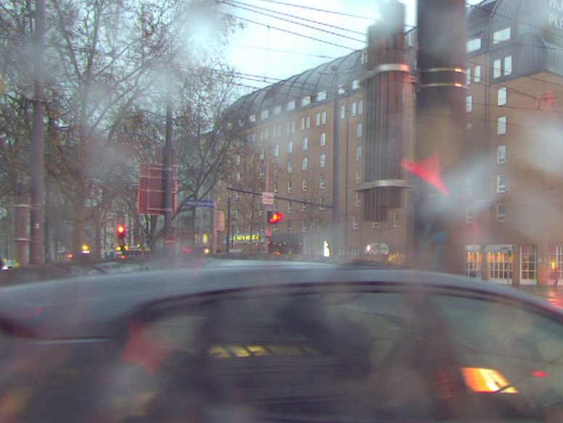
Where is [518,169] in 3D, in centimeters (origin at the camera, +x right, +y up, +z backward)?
(2265, 378, -6810)

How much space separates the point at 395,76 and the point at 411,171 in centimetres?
76

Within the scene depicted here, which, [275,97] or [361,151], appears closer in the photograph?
[361,151]

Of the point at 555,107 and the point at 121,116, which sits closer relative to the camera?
the point at 121,116

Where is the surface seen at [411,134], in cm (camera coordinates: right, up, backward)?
(110, 62, -608)

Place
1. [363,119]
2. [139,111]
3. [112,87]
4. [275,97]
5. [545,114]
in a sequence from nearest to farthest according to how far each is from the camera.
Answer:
[363,119], [275,97], [112,87], [139,111], [545,114]

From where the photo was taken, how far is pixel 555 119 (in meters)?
67.9

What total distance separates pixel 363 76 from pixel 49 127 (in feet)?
101

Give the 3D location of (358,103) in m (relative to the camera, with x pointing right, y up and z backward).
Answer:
(0.66, 0.87, -6.13)

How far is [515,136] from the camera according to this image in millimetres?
68884

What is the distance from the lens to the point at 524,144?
222ft

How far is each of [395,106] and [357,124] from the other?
368 mm

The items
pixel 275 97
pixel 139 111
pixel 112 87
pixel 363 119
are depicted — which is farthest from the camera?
pixel 139 111

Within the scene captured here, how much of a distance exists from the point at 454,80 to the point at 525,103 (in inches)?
2608

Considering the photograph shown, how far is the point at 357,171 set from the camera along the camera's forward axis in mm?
6063

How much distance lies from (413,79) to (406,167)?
27.6 inches

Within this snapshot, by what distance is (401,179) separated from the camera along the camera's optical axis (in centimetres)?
601

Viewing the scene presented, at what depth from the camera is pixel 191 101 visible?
36548 mm

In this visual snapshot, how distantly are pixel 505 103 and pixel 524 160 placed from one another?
5.84 m

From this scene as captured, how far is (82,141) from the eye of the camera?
3228 centimetres

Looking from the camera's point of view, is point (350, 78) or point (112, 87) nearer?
point (350, 78)

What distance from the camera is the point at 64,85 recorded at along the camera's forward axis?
34509 mm

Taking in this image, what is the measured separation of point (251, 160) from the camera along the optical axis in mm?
21165
